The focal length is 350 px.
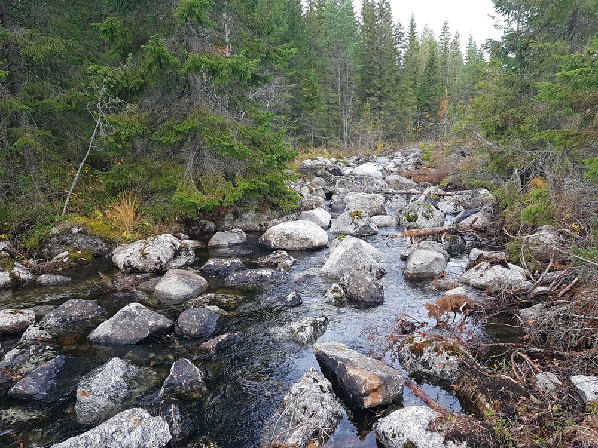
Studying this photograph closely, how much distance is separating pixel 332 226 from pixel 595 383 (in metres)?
9.16

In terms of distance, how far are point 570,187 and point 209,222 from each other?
34.1 ft

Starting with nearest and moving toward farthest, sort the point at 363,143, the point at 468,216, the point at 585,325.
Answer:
the point at 585,325 → the point at 468,216 → the point at 363,143

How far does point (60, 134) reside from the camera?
1145 centimetres

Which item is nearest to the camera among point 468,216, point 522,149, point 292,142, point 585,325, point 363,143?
point 585,325

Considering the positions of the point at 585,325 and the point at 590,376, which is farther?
the point at 585,325

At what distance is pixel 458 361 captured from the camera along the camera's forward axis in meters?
4.83

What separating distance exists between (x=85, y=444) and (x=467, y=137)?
1620cm

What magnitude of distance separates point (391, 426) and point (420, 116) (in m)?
46.0

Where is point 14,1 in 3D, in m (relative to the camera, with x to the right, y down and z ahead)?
(-8.19, -6.40, 10.07)

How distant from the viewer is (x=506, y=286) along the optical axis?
6332 mm

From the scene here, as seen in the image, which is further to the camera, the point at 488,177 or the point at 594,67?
the point at 488,177

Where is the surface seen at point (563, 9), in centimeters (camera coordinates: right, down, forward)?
(718, -582, 951)

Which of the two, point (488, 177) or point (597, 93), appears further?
point (488, 177)

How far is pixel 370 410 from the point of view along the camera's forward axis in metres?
4.29

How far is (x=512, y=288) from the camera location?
20.9 ft

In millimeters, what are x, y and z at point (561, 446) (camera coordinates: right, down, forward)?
(2436, 2064, 3248)

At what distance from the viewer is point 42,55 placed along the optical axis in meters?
9.74

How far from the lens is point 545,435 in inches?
135

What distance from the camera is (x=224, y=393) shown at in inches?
185

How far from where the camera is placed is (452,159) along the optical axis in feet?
57.6

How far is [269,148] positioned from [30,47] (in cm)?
705

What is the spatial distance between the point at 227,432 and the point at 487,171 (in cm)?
1179
